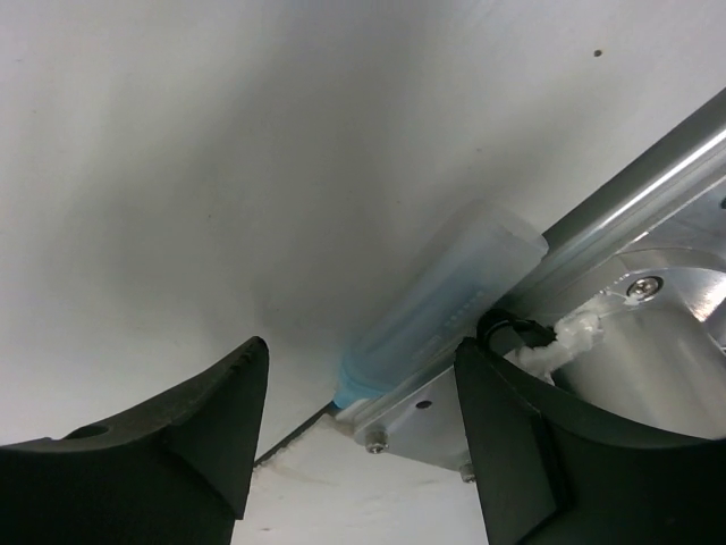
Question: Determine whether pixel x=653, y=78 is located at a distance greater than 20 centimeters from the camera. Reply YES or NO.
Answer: NO.

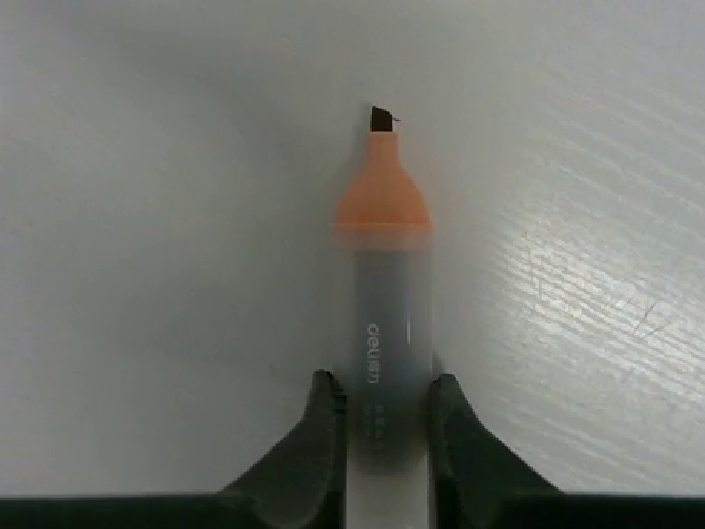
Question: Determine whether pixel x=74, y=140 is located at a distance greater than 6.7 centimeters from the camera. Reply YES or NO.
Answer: YES.

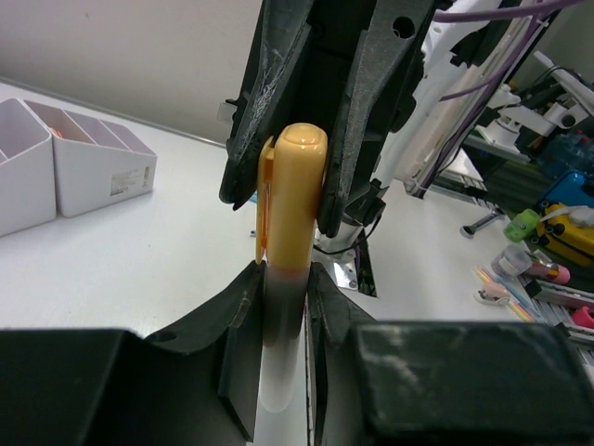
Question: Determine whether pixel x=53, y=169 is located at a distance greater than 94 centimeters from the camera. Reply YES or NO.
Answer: NO.

